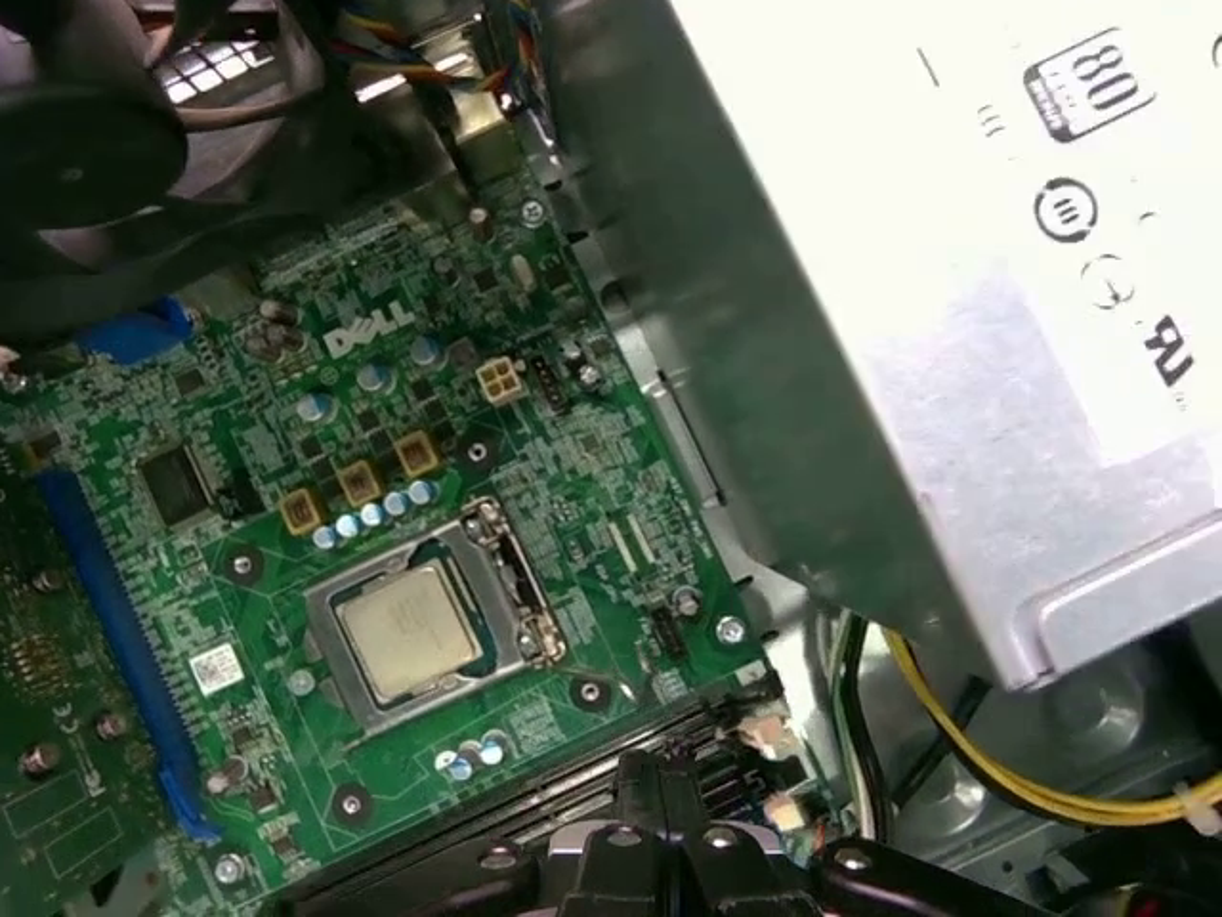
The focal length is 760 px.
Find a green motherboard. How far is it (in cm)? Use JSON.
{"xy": [409, 549], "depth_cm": 21.2}
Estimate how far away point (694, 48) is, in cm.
7.7
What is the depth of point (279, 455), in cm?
21.8
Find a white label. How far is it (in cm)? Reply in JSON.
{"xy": [218, 669], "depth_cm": 21.6}
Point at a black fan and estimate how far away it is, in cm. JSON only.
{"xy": [134, 191], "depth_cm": 13.3}
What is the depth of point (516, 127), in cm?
22.7
